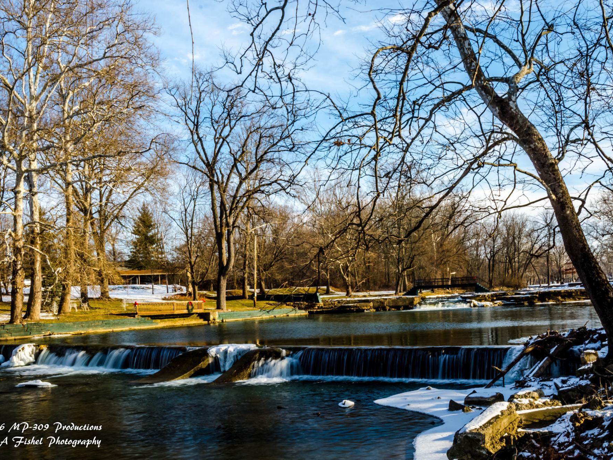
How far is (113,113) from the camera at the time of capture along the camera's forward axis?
74.9 feet

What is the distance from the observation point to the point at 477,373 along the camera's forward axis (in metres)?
12.6

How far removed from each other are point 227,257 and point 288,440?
25.8m

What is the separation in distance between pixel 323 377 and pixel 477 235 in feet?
26.6

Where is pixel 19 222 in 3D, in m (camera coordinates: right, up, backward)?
(-11.95, 0.30, -22.90)

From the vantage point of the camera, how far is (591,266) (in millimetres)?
7837

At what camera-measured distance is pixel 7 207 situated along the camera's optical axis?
2398 cm

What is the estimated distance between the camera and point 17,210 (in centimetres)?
2289

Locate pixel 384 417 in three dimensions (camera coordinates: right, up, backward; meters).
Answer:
(1.29, -3.12, -9.29)

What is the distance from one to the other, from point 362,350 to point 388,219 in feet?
28.0

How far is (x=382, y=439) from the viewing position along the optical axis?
794 centimetres

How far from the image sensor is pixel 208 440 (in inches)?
326

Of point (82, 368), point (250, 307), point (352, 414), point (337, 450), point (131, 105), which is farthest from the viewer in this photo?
point (250, 307)

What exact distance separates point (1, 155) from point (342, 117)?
68.1 ft

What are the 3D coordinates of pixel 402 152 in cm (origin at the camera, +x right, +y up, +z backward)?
(98, 79, -570)

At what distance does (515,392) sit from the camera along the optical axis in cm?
831

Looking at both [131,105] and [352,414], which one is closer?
[352,414]

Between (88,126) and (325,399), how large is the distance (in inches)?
695

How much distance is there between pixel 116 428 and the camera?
907 centimetres

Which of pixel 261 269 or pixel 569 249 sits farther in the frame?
pixel 261 269

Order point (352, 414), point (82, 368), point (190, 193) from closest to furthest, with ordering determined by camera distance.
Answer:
point (352, 414) < point (82, 368) < point (190, 193)

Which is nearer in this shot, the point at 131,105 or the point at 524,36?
the point at 524,36

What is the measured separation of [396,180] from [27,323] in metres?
20.6
